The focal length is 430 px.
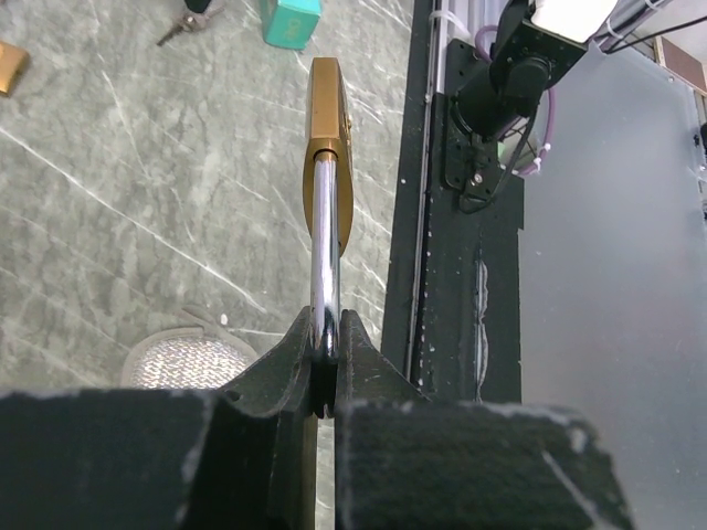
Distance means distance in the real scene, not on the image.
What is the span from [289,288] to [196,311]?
7.5 cm

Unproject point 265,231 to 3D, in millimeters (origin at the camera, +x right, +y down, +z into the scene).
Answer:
(-71, -30, 356)

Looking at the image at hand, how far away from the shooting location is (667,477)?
480 millimetres

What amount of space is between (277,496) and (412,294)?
0.353 meters

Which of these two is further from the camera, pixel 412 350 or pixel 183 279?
pixel 412 350

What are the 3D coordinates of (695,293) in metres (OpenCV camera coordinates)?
(0.480, 0.036, 0.598)

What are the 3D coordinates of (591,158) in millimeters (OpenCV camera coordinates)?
(319, -146, 572)

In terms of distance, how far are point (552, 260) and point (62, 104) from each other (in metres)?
0.487

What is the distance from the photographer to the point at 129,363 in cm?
27.9

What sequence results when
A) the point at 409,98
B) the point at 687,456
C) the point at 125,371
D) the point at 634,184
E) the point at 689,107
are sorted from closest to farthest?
the point at 125,371
the point at 409,98
the point at 687,456
the point at 634,184
the point at 689,107

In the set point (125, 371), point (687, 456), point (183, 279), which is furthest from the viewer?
point (687, 456)

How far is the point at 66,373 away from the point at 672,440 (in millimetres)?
615

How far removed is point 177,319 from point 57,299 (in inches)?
2.97

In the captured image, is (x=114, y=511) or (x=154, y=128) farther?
(x=154, y=128)

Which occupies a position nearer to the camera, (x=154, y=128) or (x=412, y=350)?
(x=154, y=128)

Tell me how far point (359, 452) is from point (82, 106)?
0.376 m

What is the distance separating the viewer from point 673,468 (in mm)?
489

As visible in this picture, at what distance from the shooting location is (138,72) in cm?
34.4

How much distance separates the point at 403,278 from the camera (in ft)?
1.332

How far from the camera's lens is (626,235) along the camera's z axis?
56.2 cm

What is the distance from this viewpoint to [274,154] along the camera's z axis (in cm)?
37.7

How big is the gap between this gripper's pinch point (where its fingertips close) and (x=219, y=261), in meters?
0.209

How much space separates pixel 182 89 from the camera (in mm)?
356

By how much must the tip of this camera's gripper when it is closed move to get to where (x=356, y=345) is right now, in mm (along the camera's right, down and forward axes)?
(7, 1, -43)

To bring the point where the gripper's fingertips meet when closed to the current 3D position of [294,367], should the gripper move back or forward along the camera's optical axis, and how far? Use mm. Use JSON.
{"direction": "back", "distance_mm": 57}

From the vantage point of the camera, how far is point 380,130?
0.434m

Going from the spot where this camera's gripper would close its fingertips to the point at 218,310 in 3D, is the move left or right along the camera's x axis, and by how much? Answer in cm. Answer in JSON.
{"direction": "left", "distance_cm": 9.4}
